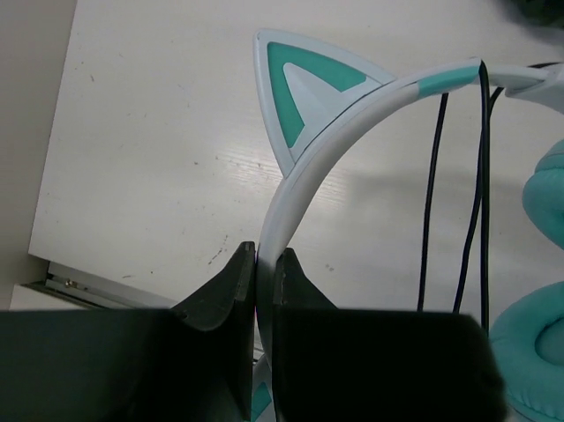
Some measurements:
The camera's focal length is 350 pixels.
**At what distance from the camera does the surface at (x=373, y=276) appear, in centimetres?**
34.9 centimetres.

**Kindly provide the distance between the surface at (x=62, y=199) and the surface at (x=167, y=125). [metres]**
0.173 metres.

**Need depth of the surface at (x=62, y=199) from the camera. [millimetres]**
440 millimetres.

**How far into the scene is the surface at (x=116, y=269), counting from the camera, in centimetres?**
41.9 centimetres.

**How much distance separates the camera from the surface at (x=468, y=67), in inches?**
4.7 inches.

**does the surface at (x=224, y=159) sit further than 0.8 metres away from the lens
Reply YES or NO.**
NO.

